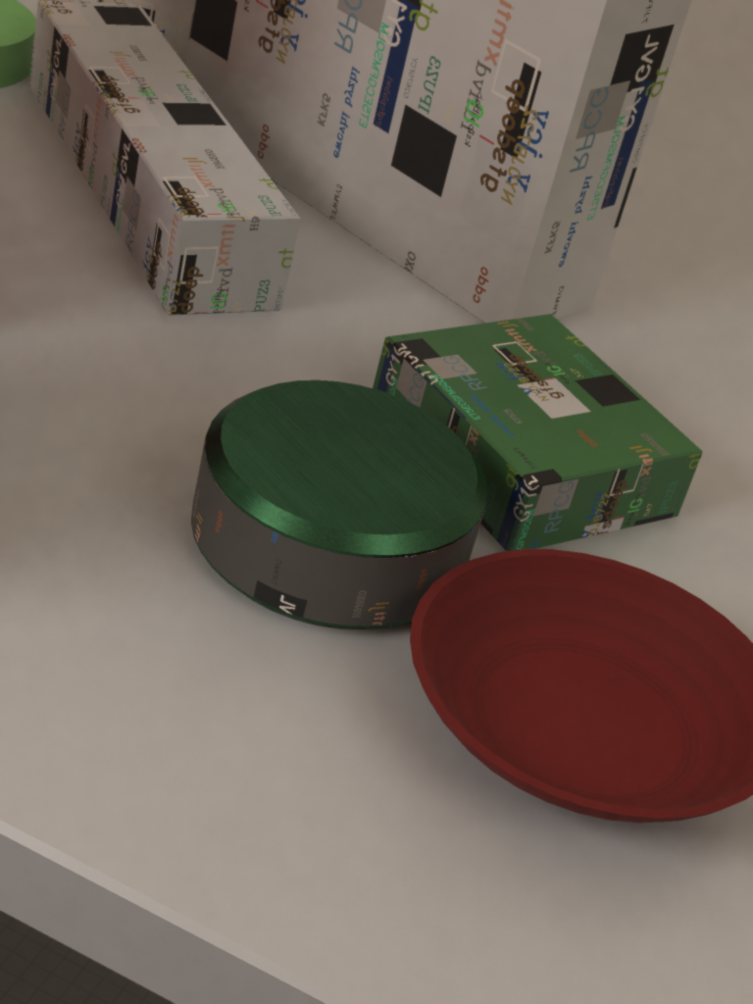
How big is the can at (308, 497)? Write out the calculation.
Physical size ≈ 8.2 cm
Edges: (199, 470), (474, 539)
Size in pixels = √((474 - 199)² + (539 - 470)²) = 284 px
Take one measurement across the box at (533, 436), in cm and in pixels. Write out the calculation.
Physical size ≈ 9.7 cm
Edges: (419, 333), (632, 525)
Size in pixels = √((632 - 419)² + (525 - 333)²) = 287 px
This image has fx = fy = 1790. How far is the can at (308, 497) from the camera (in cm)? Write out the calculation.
Distance = focal length × physical size / size in pixels = 1790 × 8.2 / 284 = 51.7 cm
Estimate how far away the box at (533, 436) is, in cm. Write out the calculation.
Distance = focal length × physical size / size in pixels = 1790 × 9.7 / 287 = 60.5 cm
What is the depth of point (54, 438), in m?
0.561
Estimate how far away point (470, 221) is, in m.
0.668
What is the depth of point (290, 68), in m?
0.710
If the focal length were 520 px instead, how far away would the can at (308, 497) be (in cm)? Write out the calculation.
Distance = focal length × physical size / size in pixels = 520 × 8.2 / 284 = 15.0 cm
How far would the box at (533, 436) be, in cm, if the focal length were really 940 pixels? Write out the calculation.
Distance = focal length × physical size / size in pixels = 940 × 9.7 / 287 = 31.8 cm
